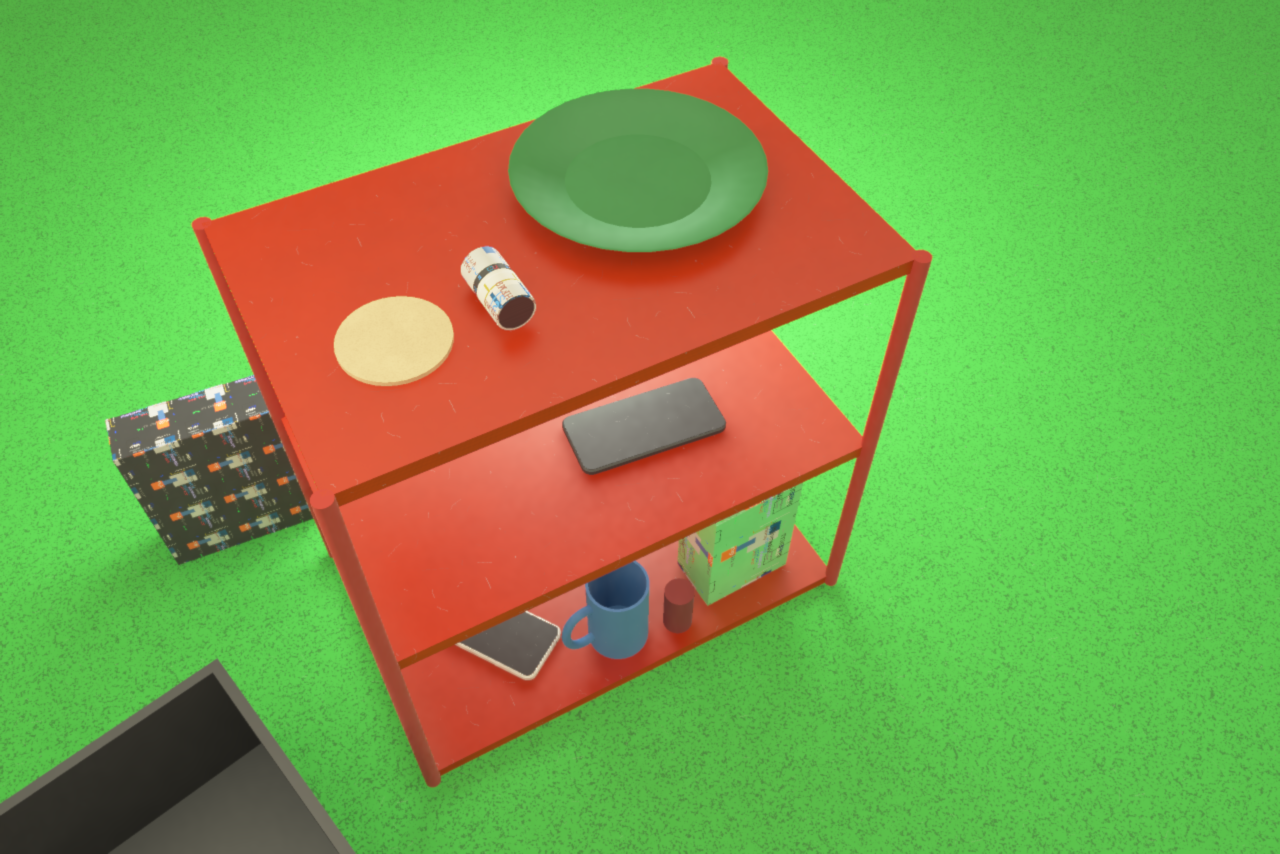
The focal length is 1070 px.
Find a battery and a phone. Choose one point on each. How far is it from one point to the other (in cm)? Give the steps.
Battery: at (498, 288), depth ≈ 78.2 cm
Phone: at (642, 425), depth ≈ 104.7 cm
Gap across the image ≈ 14.6 cm
Depth gap = 104.7 - 78.2 = 26.5 cm
Total distance = √(gap across the image² + depth gap²) = √(14.6² + 26.5²) = 30.3 cm
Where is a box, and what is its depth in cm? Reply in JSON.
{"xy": [208, 469], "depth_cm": 116.1}
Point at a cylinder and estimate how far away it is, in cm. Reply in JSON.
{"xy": [678, 605], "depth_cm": 113.9}
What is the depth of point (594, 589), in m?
1.149
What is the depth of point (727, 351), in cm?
112.1
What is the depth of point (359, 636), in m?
1.199
